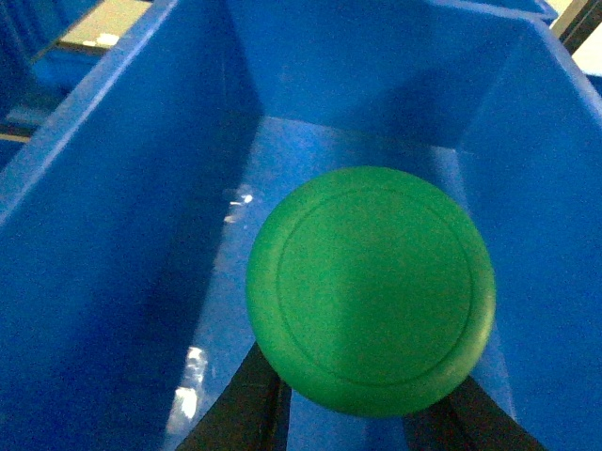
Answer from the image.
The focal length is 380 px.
1. What's the depth of the spot at pixel x=431, y=301 in this frame in inches? Number only.
2.5
2. What's the depth of the green button at x=370, y=289 in this frame in inches? Number only.
2.5
3. What's the depth of the spot at pixel x=42, y=190 in this frame in inches? Number only.
6.7
4. What's the depth of the spot at pixel x=381, y=410 in this frame in inches? Number only.
2.4
5. What's the depth of the spot at pixel x=435, y=245 in this frame in inches? Number only.
2.6
6. What's the depth of the spot at pixel x=291, y=217 in this frame in inches? Number only.
2.6
7. In terms of depth, which comes first from the camera: the spot at pixel x=564, y=79 or the spot at pixel x=41, y=256?
spot at pixel x=41, y=256
